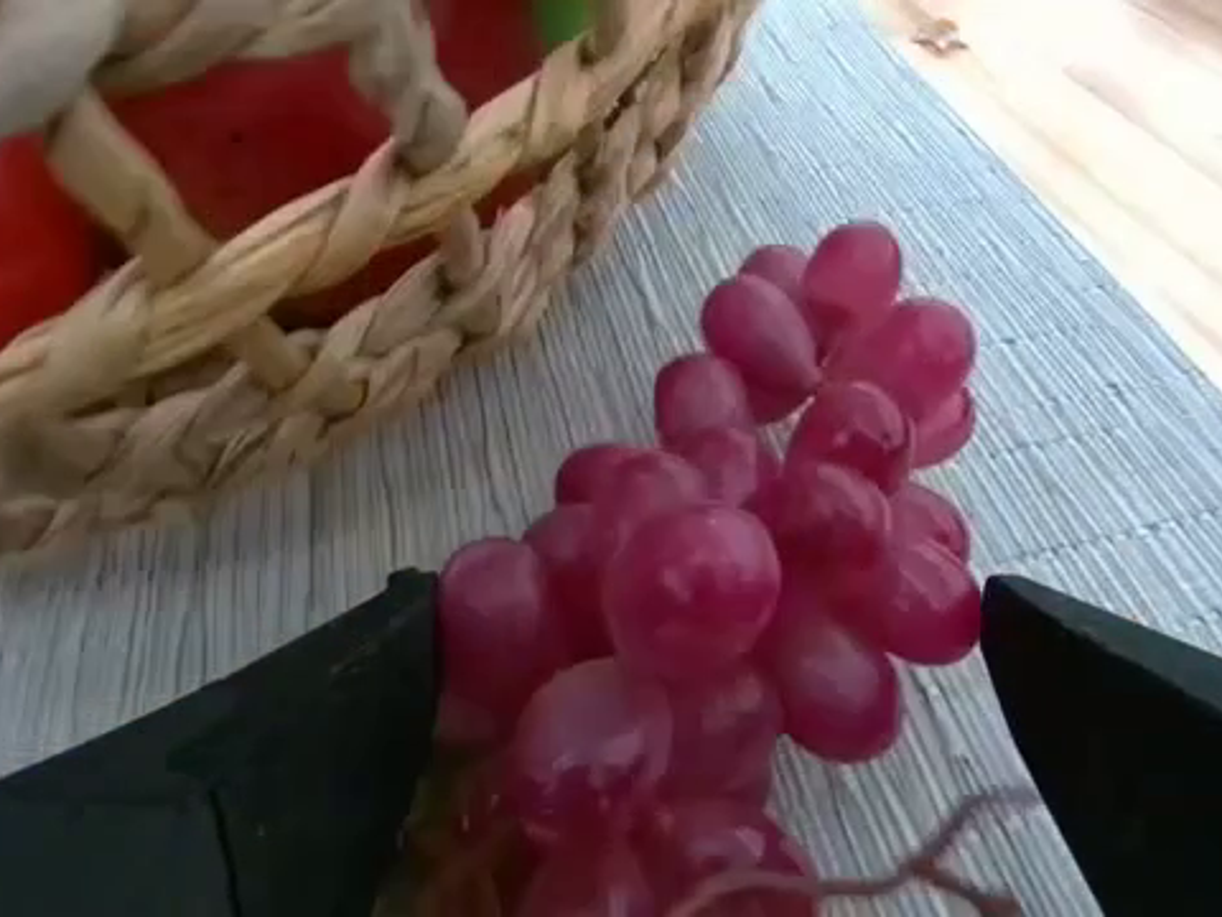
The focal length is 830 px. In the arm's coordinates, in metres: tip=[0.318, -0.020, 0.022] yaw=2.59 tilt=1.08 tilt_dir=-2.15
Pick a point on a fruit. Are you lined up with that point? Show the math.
Fruit: pixel (691, 576)
Spot straight below the gripper: (729, 603)
Gap right in the image ≈ -0.007 m
Gap up in the image ≈ -0.009 m, ignoring height (the point only appears above the landing spot because of the viewpoint)
Image right, in the arm's axes = (cos(yaw), sin(yaw)) = (cos(2.59), sin(2.59)) = (-0.852, 0.524)
Image up, in the arm's axes = (-sin(yaw), cos(yaw)) = (-0.524, -0.852)
Move = gap right · image right + gap up · image up = -0.007 · (-0.852, 0.524) + (-0.009) · (-0.524, -0.852) = (0.011, 0.004) m
Goal = tip + move = (0.318, -0.020) + (0.011, 0.004) = (0.329, -0.016) m
Distance to move = √(0.011² + 0.004²) = 0.012 m
Lined up (within 0.02 m)? 0.012 < 0.02, so yes
